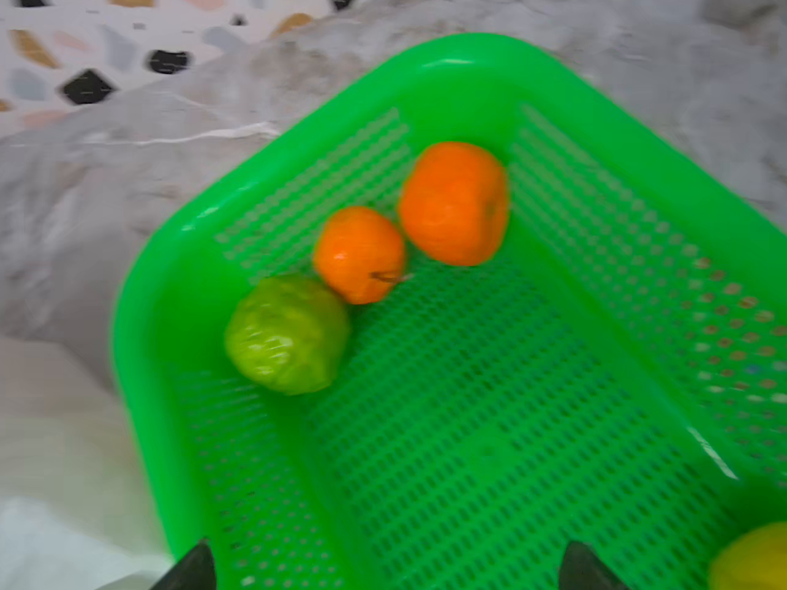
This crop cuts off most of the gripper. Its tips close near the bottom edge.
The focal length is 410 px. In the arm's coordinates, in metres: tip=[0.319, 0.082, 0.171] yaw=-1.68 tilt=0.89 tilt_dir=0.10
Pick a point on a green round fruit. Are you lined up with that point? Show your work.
Green round fruit: at (287, 334)
Going straight down, the gripper lands at: (451, 534)
Gap right in the picture ≈ -0.077 m
Gap up in the picture ≈ 0.095 m
Picture right, in the arm's axes = (cos(yaw), sin(yaw)) = (cos(-1.68), sin(-1.68)) = (-0.109, -0.994)
Picture up, in the arm's axes = (-sin(yaw), cos(yaw)) = (0.994, -0.109)
Move = gap right × picture right + gap up × picture up = -0.077 × (-0.109, -0.994) + 0.095 × (0.994, -0.109) = (0.103, 0.066) m
Target = tip + move = (0.319, 0.082) + (0.103, 0.066) = (0.422, 0.148) m
Distance to move = √(0.103² + 0.066²) = 0.122 m
Lined up (within 0.02 m)? 0.122 ≥ 0.02, so no
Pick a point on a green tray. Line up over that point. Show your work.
Green tray: at (444, 62)
Going straight down, the gripper lands at: (451, 534)
Gap right in the picture ≈ 0.021 m
Gap up in the picture ≈ 0.228 m
Picture right, in the arm's axes = (cos(yaw), sin(yaw)) = (cos(-1.68), sin(-1.68)) = (-0.109, -0.994)
Picture up, in the arm's axes = (-sin(yaw), cos(yaw)) = (0.994, -0.109)
Move = gap right × picture right + gap up × picture up = 0.021 × (-0.109, -0.994) + 0.228 × (0.994, -0.109) = (0.224, -0.046) m
Target = tip + move = (0.319, 0.082) + (0.224, -0.046) = (0.543, 0.036) m
Distance to move = √(0.224² + (-0.046)²) = 0.229 m
Lined up to begin with (within 0.02 m)? 0.229 ≥ 0.02, so no
